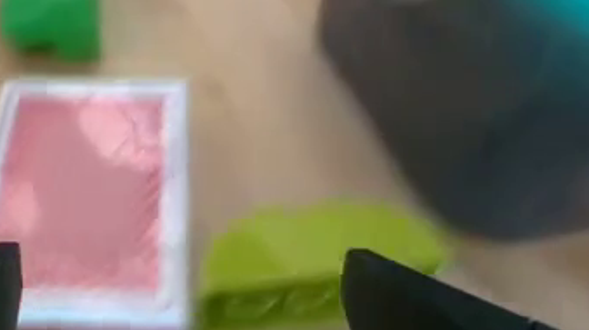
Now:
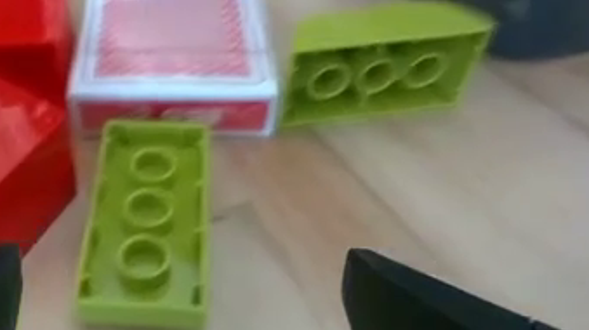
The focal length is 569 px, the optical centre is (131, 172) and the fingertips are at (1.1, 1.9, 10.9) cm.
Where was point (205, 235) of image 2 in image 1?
out of view
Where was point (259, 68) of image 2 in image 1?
[170, 282]
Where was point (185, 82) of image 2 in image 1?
[77, 308]
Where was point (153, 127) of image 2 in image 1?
out of view
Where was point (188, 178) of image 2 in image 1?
out of view
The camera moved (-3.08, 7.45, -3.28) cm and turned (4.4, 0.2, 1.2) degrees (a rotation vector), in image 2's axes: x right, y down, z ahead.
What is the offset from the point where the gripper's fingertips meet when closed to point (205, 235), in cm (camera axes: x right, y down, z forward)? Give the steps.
Same point in image 1: out of view, so can't triangulate
Estimated depth: about 14.3 cm
Right of the camera = (x - centre x) * depth / focal length = (205 - 131) * 14.3 / 569 = 1.9 cm
Down from the camera = (y - centre y) * depth / focal length = (235 - 172) * 14.3 / 569 = 1.6 cm
Offset = (right, down, depth) - fingertips = (1.9, 1.6, 14.3) - (1.1, 1.9, 10.9) = (0.8, -0.3, 3.4) cm
Between the fingers? no
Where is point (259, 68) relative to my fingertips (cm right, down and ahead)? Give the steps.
Same point in image 1: (170, 282)
Lens distortion: small
Without the rotation = (170, 282) rotated by (-4.4, -0.2, -1.2) degrees = (171, 327)
Shift in y = 327 - 68 = 259 px
Pixels from centre = 327 - 172 = 155 px
Depth = (focal length * move down - pixels from centre * move ahead) / shift = (569 * 7.45 - 155 * (-3.28)) / 259 = (4239.05 - (-508.4)) / 259 = 4747.45 / 259 = 18.3 cm
Right of the camera = (x - centre x) * depth / focal length = (259 - 131) * 18.3 / 569 = 4.1 cm
Down from the camera = (y - centre y) * depth / focal length = (68 - 172) * 18.3 / 569 = -3.3 cm
Offset = (right, down, depth) - fingertips = (4.1, -3.3, 18.3) - (1.1, 1.9, 10.9) = (3.0, -5.2, 7.4) cm
Between the fingers? no
